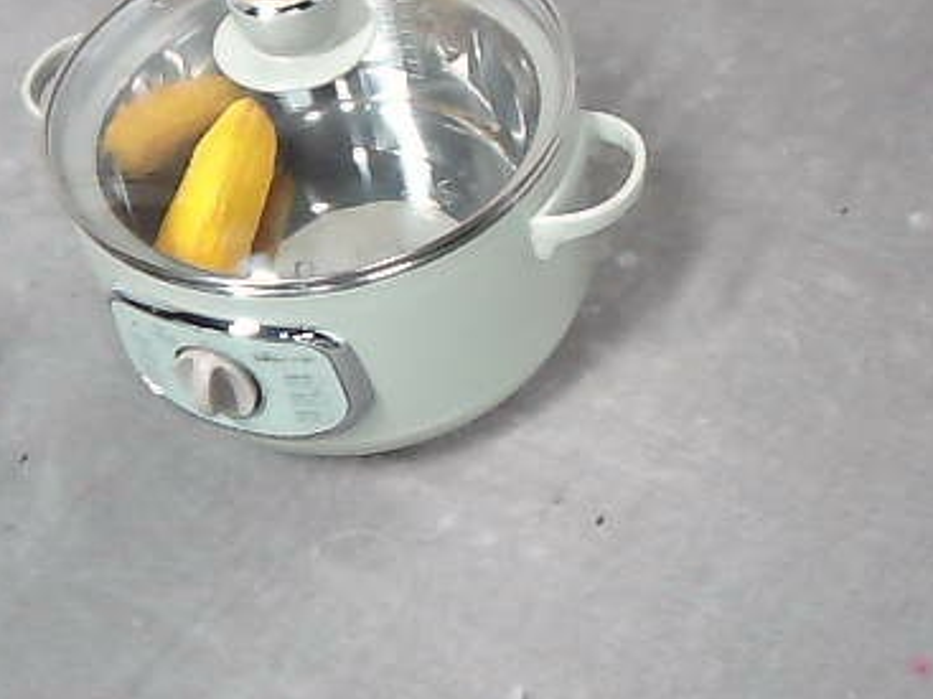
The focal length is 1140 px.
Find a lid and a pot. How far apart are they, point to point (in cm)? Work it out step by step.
Lid: pixel (313, 108), depth ≈ 58.0 cm
Pot: pixel (400, 163), depth ≈ 61.1 cm
Offset in the image plane ≈ 4.4 cm
Depth offset = 61.1 − 58.0 = 3.1 cm
Total distance = √(offset in the image plane² + depth offset²) = √(4.4² + 3.1²) = 5.4 cm
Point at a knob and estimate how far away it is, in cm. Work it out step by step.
Pixel: (219, 382)
Edges: (184, 383), (258, 383)
Apparent size = 258 − 184 = 74 px
True size ≈ 3.3 cm
Distance = focal length × true size / apparent size = 1140 × 3.3 / 74 = 50.8 cm
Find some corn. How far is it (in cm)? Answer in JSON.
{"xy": [212, 217], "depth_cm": 55.0}
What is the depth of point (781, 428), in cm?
56.6
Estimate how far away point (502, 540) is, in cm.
54.5
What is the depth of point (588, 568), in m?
0.534
